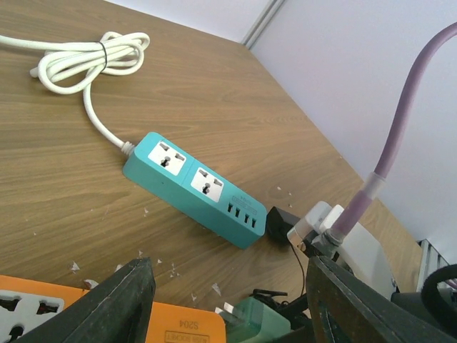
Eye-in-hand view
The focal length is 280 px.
[request] To guard the teal power strip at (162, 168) against a sideways collision with the plug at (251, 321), on which side of the teal power strip should a bumper go, right or left?
(A) right (B) left
[reply] A
[request] If this shot were printed on clear film and looked at from the front, would the teal power strip appear on the right or left of the plug?
(A) right (B) left
[reply] B
